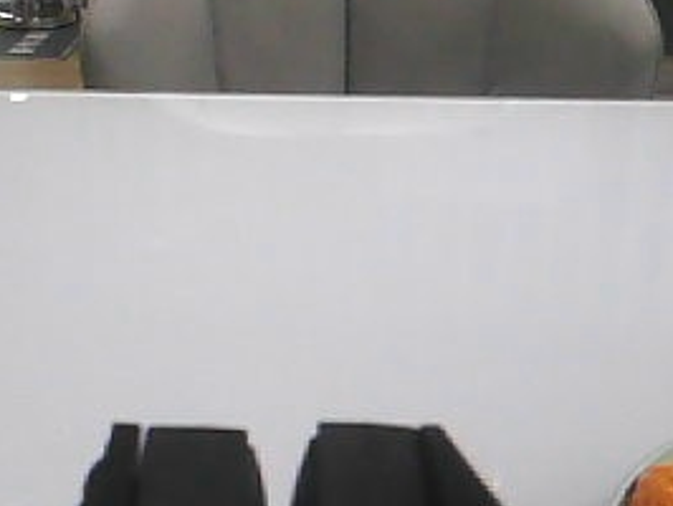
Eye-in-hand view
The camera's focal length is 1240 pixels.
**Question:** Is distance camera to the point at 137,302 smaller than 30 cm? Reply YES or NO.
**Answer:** NO

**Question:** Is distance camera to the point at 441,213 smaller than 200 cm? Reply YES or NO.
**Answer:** YES

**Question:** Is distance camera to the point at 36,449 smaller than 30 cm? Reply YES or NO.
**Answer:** NO

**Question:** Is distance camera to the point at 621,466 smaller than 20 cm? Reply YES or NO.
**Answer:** NO

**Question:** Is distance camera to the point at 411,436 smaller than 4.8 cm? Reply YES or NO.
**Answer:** NO

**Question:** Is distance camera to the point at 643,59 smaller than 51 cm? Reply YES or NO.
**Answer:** NO

